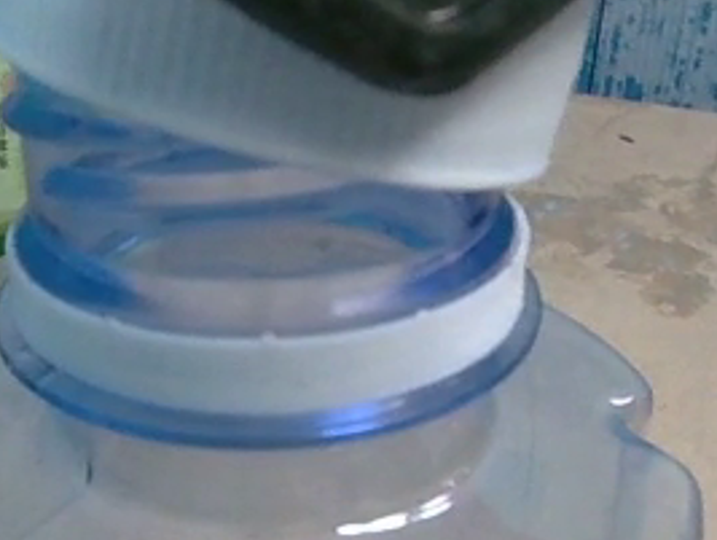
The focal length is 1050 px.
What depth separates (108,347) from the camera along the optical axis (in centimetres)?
6.9

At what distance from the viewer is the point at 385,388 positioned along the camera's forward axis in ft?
0.225

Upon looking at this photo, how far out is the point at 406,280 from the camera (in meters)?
0.069

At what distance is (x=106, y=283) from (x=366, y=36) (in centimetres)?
3.5

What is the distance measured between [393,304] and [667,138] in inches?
19.75

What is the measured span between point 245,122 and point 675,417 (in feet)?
0.985

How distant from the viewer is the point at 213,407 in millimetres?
67

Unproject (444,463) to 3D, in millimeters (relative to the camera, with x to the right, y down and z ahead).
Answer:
(6, 13, 72)

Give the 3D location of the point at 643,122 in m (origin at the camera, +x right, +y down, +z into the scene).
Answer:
(0.147, -0.077, 0.559)

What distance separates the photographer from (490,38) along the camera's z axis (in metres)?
0.043

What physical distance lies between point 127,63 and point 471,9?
0.025 metres

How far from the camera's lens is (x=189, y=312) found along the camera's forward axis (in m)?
0.068

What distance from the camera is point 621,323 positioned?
38.1cm

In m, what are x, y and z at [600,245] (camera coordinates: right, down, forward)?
(0.097, -0.010, 0.433)

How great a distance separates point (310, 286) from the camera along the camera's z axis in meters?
0.068

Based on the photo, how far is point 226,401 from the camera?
0.067 m

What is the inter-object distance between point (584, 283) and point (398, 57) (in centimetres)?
37.2

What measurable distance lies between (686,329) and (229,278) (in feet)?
1.108
